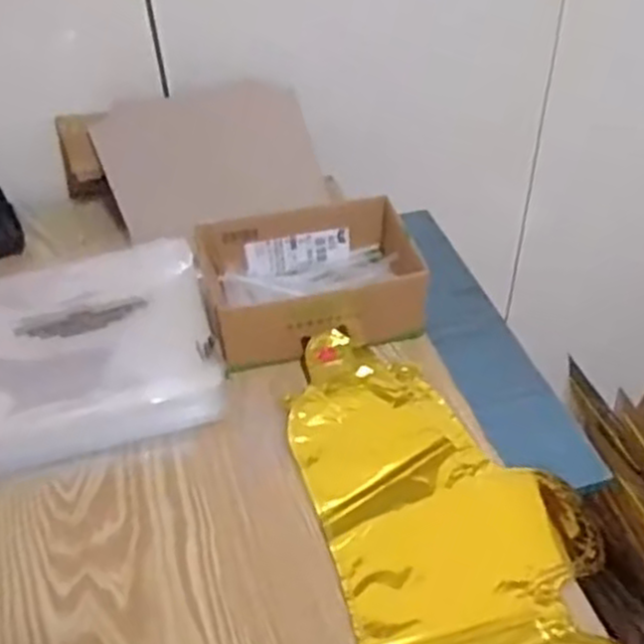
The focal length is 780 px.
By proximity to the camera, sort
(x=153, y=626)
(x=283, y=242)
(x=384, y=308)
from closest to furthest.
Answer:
(x=153, y=626), (x=384, y=308), (x=283, y=242)

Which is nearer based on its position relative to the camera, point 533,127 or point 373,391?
point 373,391

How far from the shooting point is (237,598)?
0.513m

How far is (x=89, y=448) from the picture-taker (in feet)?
2.024

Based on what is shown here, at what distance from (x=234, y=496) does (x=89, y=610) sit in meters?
0.129

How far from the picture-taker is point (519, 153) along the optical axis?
1069 mm

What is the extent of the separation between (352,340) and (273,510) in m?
0.175

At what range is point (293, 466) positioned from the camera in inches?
23.50

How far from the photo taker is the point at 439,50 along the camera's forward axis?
99.5cm

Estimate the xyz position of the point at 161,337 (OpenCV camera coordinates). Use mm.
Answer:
(-142, 16, 703)

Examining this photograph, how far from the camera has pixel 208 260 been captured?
733 millimetres

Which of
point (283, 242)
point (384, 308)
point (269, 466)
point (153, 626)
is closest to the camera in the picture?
point (153, 626)

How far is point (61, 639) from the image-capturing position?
49.7 centimetres

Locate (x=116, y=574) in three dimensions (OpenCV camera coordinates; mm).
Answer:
(-144, 178, 533)

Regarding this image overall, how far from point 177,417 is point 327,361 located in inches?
5.29

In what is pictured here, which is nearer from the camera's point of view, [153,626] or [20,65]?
[153,626]

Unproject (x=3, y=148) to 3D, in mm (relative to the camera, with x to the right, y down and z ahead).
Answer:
(-406, -216, 1050)

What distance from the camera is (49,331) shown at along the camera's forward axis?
28.10 inches

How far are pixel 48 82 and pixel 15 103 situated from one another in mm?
48

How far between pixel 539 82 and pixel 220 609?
78.5 cm

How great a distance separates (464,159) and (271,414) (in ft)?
1.876

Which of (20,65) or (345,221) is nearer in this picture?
(345,221)

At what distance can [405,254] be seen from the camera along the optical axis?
0.710 meters
